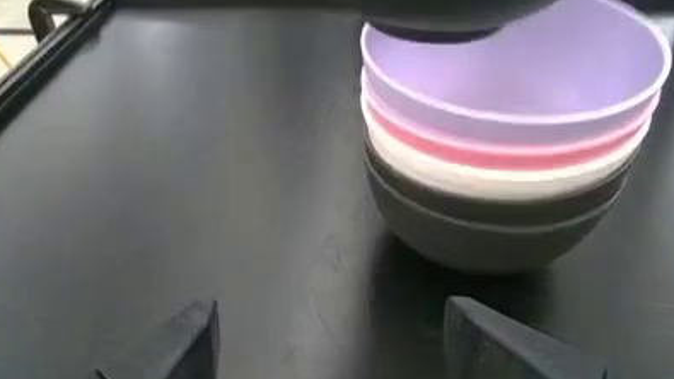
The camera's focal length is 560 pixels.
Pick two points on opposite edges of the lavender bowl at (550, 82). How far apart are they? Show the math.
True span ≈ 13.5 cm
Edges: (380, 100), (669, 49)
Span in pixels = √((669 − 380)² + (100 − 49)²) = 293 px
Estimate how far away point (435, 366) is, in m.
0.31
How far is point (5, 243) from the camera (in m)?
0.41
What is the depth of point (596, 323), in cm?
32.5
